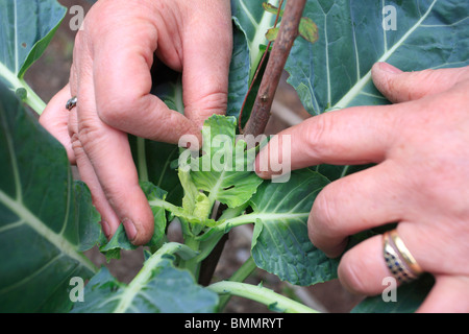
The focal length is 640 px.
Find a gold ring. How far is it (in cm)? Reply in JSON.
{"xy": [399, 258], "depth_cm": 23.5}
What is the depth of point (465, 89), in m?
0.240
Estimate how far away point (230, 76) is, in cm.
30.3
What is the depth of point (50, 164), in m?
0.247
